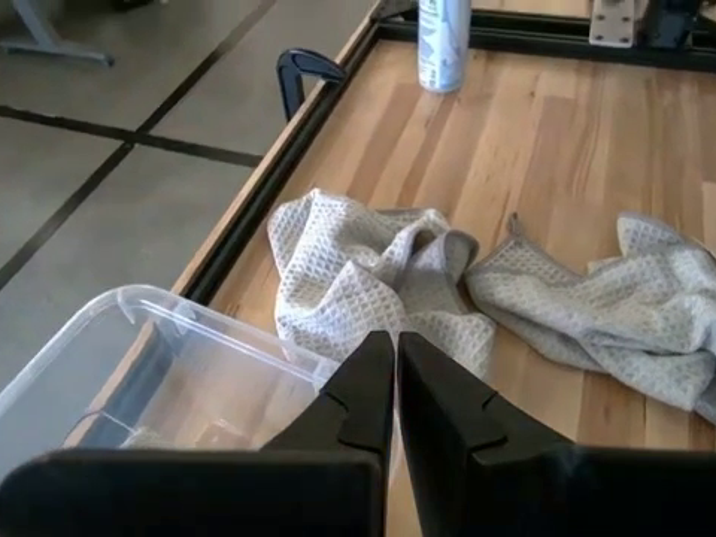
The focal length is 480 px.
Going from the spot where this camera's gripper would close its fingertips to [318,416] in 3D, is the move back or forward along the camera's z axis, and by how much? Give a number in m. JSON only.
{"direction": "back", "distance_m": 0.043}

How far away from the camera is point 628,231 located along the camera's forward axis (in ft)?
1.373

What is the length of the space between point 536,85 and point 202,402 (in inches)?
20.80

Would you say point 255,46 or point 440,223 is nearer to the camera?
point 440,223

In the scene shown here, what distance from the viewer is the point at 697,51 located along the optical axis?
0.585m

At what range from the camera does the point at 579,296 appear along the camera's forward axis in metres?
0.388

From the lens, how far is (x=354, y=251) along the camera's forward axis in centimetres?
42.2

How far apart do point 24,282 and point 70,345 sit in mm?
1708

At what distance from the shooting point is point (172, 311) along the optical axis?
10.12 inches

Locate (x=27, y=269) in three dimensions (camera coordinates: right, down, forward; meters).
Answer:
(-1.165, 0.003, 1.680)

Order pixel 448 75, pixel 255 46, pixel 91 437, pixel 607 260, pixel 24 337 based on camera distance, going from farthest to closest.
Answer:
pixel 255 46 → pixel 24 337 → pixel 448 75 → pixel 607 260 → pixel 91 437

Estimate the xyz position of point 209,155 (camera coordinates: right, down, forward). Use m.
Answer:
(-0.608, -0.461, 1.976)

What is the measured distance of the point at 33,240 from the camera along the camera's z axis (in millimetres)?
1764

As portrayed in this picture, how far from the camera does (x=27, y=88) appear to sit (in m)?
2.464

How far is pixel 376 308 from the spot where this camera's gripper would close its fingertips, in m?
0.247

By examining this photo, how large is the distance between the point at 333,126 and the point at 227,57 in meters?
2.206

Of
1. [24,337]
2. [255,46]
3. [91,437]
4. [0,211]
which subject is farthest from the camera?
[255,46]

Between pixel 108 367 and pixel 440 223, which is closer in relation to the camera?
pixel 108 367

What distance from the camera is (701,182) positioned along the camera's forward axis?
0.479m

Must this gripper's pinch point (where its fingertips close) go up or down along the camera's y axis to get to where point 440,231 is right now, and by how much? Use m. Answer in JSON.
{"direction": "up", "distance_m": 0.051}

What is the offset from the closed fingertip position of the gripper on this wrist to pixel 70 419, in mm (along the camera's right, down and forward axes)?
(-173, 66, 161)

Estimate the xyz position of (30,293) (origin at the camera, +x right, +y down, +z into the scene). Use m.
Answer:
(-1.107, 0.083, 1.609)

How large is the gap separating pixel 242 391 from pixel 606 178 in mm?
411

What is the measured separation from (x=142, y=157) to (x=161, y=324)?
1.988 metres

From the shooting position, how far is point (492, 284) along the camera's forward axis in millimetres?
387

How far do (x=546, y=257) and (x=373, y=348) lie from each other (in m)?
0.380
